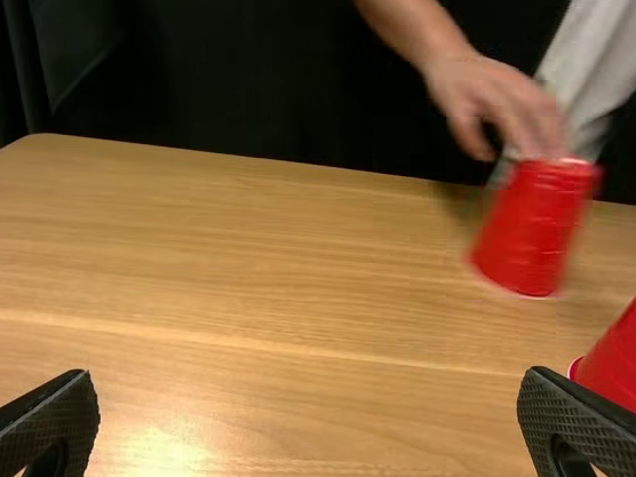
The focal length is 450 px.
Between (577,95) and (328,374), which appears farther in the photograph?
(577,95)

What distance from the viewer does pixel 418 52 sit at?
0.499m

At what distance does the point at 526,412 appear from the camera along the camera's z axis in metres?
0.080

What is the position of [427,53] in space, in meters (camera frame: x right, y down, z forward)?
(0.118, -0.200, 0.487)

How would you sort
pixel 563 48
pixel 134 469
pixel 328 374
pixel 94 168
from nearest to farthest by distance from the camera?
1. pixel 134 469
2. pixel 328 374
3. pixel 94 168
4. pixel 563 48

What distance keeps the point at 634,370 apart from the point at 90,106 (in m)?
0.704

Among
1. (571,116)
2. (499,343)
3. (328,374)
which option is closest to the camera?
(328,374)

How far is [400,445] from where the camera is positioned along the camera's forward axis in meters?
0.259

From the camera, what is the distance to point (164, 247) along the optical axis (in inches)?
15.82

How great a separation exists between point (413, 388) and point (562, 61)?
0.492 meters

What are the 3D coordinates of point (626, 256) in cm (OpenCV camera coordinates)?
(33.9, 2.0, 49.9)

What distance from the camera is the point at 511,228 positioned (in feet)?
1.298

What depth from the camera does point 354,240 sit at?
454 millimetres

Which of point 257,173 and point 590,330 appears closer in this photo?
point 590,330

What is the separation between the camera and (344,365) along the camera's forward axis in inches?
12.10

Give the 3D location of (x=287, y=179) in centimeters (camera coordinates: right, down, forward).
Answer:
(-3.9, -7.5, 56.5)

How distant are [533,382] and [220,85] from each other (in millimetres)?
624

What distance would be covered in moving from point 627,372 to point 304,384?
199 millimetres

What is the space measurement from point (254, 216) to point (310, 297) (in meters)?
0.141

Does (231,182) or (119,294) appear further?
(231,182)

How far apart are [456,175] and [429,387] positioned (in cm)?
43.3

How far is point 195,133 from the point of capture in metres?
0.661

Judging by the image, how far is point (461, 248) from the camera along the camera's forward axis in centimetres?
46.8
